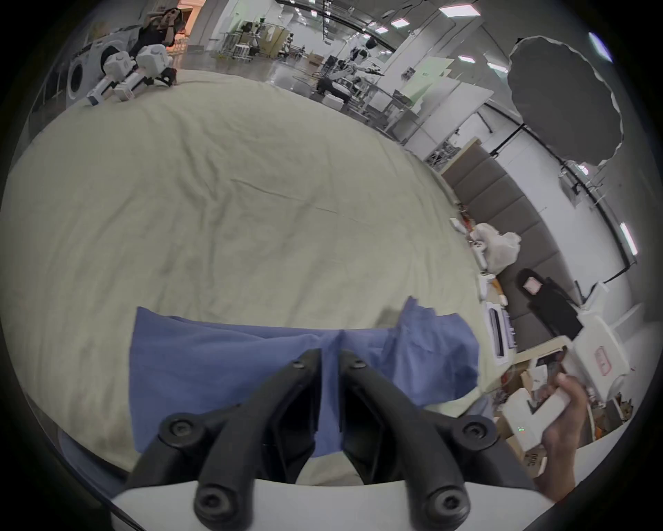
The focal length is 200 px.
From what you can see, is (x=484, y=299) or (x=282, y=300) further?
(x=484, y=299)

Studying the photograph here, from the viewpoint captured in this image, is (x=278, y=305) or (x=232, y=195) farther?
(x=232, y=195)

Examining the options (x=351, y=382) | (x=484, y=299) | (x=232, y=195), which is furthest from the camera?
(x=484, y=299)

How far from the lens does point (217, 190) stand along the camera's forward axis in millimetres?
218

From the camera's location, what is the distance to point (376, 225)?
1.161 feet

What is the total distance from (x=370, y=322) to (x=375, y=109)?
5.528 meters

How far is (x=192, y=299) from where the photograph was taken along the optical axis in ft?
0.490

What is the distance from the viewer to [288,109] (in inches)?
18.95

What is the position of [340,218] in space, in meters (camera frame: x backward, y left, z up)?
(-0.309, -0.014, 0.076)

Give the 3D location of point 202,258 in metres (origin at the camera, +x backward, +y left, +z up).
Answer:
(-0.172, 0.132, 0.008)

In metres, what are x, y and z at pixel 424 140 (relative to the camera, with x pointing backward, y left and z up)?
(-2.411, -1.432, 1.935)

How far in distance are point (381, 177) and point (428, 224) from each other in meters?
0.187

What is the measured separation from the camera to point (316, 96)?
99.81 inches

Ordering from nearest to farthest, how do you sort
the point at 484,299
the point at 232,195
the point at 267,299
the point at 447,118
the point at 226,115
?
the point at 267,299, the point at 232,195, the point at 226,115, the point at 484,299, the point at 447,118

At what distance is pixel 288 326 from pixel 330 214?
0.186 m

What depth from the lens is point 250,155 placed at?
283 millimetres

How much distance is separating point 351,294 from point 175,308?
0.197m

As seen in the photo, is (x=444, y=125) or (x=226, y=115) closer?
(x=226, y=115)

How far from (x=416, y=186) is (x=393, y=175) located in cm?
12.6

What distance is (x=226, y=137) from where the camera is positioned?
0.910 feet

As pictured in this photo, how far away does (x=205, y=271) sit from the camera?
168 millimetres

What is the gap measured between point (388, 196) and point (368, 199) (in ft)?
0.308

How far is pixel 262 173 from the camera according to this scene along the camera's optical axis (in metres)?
0.274
